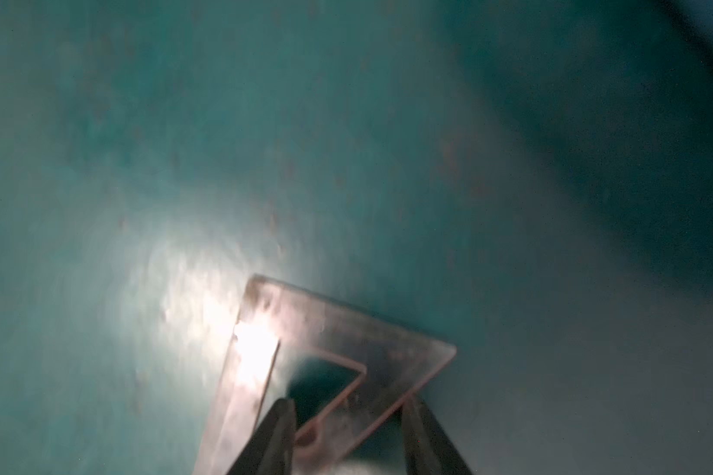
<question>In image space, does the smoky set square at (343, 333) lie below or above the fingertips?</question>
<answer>above</answer>
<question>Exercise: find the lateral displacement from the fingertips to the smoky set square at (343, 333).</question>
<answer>0.1 centimeters right</answer>
